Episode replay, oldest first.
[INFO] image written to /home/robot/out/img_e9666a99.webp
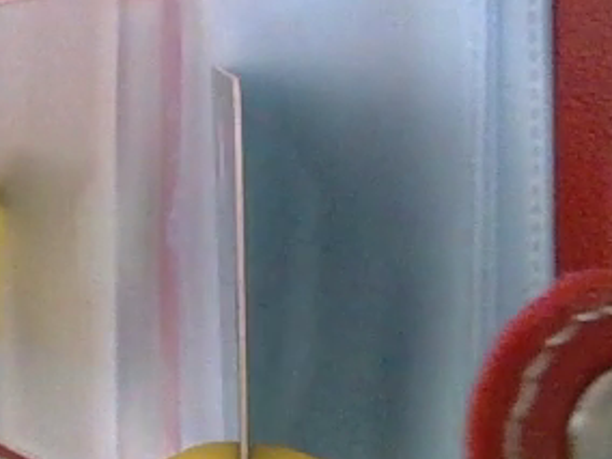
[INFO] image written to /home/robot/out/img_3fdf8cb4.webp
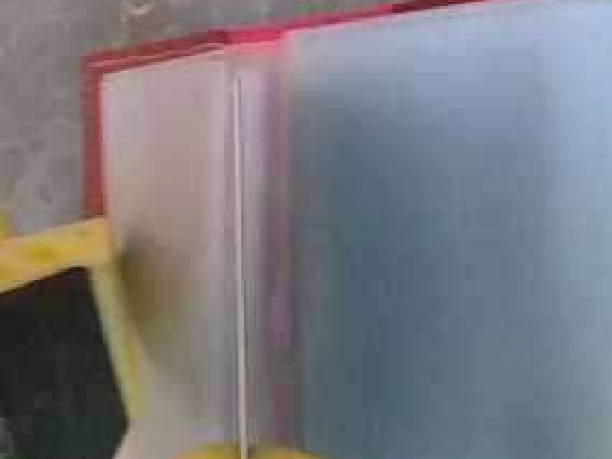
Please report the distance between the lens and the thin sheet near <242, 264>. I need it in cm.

13.6 centimeters

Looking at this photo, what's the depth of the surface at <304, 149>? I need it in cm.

12.2 centimeters

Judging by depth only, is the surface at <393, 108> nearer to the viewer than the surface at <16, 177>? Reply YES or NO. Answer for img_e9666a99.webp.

YES

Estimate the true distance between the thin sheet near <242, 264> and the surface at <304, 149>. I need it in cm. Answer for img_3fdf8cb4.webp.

2.4 centimeters

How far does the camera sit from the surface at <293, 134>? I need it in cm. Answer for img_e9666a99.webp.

11.3 centimeters

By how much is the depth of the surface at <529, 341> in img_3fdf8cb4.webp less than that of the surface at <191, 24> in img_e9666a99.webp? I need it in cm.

3.1 centimeters

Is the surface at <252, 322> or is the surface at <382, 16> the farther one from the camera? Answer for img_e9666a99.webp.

the surface at <252, 322>

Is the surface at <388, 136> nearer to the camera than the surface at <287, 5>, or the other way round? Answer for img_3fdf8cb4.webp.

the surface at <388, 136>

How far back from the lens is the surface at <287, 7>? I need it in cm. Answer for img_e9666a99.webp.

11.3 centimeters

